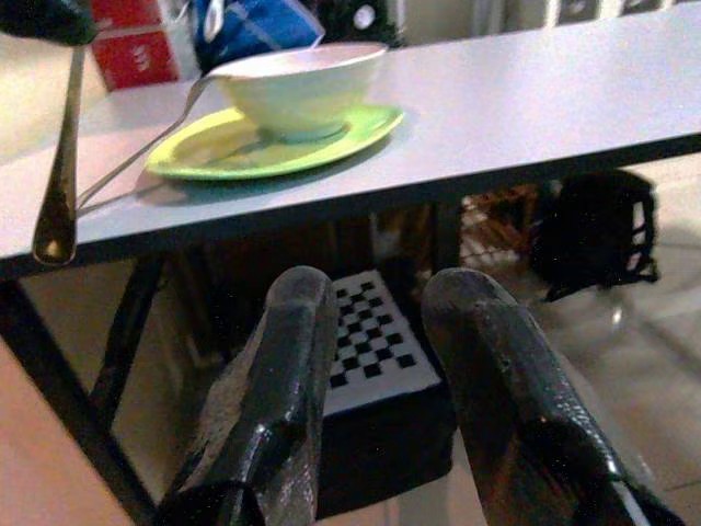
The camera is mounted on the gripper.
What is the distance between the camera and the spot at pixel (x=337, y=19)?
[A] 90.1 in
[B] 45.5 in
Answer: [B]
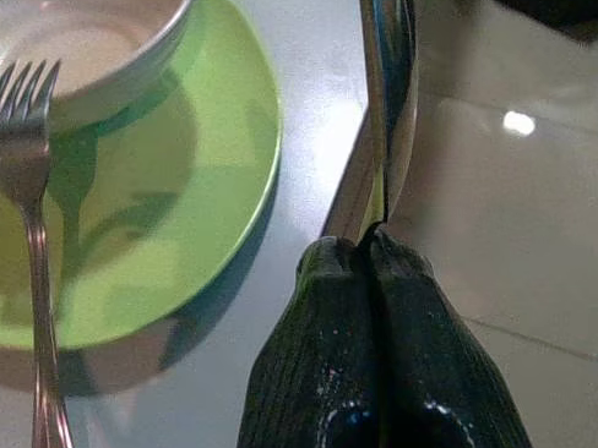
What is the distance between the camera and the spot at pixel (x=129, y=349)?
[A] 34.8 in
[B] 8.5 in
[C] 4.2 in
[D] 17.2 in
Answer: [B]
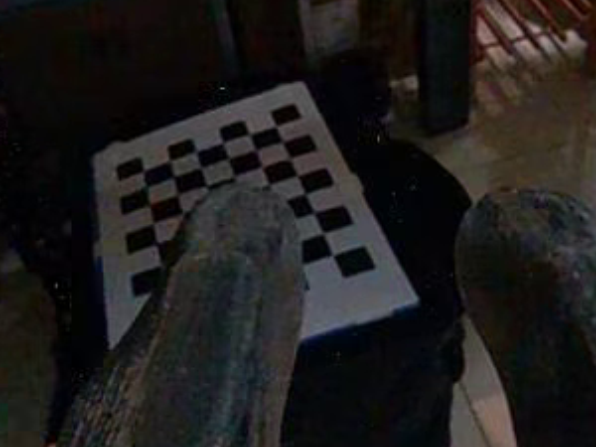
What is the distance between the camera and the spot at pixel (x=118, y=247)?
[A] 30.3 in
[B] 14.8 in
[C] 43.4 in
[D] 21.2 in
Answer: [A]
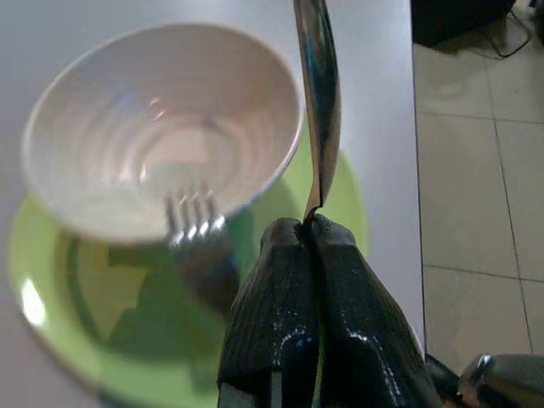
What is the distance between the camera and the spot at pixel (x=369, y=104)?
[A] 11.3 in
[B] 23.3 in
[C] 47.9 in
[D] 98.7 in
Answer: [A]
